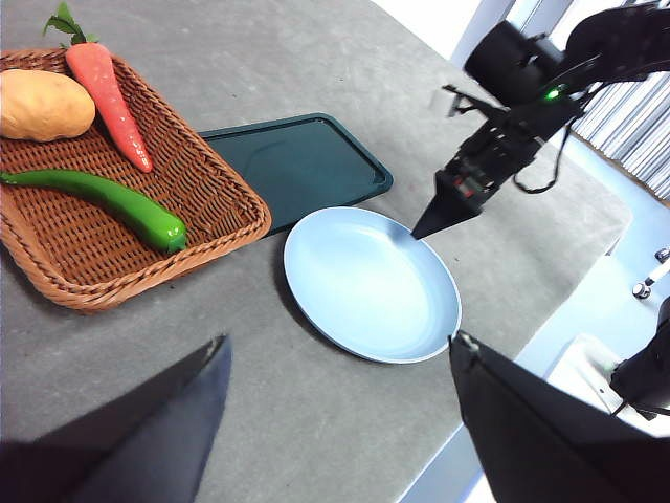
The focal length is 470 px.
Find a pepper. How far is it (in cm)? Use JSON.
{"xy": [106, 198], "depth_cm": 40.7}
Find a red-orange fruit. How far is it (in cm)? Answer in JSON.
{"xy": [110, 95], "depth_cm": 46.9}
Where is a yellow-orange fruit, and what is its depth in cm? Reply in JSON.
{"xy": [43, 106], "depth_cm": 42.3}
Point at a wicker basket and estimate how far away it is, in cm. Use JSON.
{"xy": [215, 242], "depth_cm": 38.3}
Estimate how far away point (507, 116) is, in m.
0.44
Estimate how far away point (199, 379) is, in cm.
10.5
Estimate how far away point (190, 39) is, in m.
0.71
